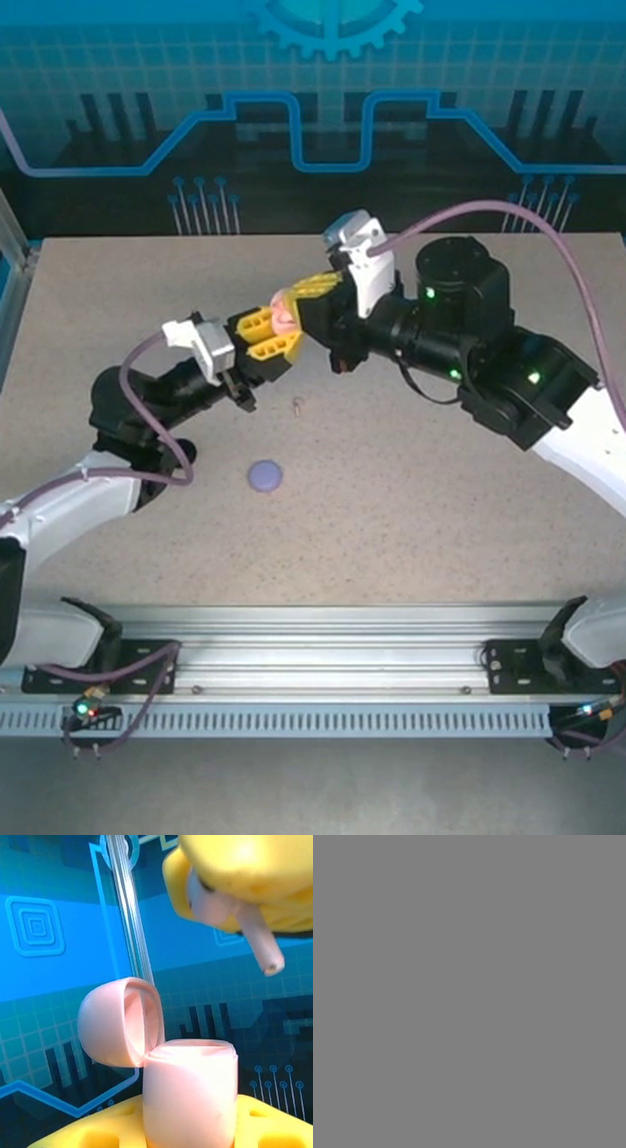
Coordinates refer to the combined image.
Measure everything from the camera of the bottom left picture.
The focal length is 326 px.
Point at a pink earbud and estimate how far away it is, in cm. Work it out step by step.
Location: (242, 923)
Edge pixels: (187, 881), (284, 958)
Size in the image = sqrt((284 - 187)^2 + (958 - 881)^2) = 124 px
Real size: about 3.0 cm
Distance = focal length * real size / size in the image = 326 * 3.0 / 124 = 7.9 cm
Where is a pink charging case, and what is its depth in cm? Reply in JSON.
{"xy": [189, 1115], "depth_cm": 6.2}
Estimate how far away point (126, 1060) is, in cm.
7.3
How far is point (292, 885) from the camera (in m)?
0.071
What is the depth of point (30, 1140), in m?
0.572
